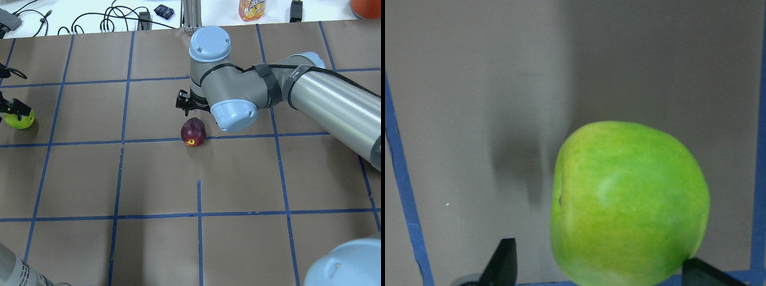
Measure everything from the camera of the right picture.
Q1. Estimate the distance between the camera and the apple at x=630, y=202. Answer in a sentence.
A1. Measured from the camera, the apple at x=630, y=202 is 13.4 centimeters away.

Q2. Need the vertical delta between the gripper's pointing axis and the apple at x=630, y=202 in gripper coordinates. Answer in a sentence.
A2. According to the wrist camera, the apple at x=630, y=202 sits relative to the claw's center line at 3.2 centimeters up.

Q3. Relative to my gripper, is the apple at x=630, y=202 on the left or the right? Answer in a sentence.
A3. Relative to the end effector, the apple at x=630, y=202 falls on the right.

